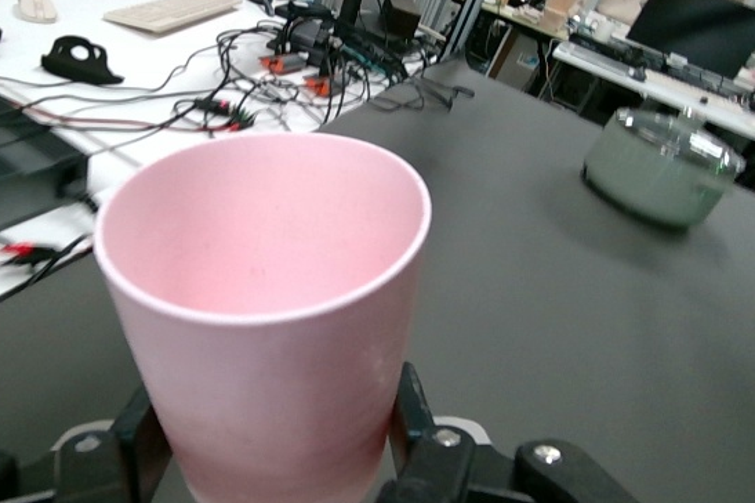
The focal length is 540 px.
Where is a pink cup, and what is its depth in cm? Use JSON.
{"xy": [260, 254], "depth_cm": 15.3}
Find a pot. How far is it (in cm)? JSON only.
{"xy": [659, 165], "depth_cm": 94.5}
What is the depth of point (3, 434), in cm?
36.2
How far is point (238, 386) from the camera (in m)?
0.095
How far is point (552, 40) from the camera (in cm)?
269.3
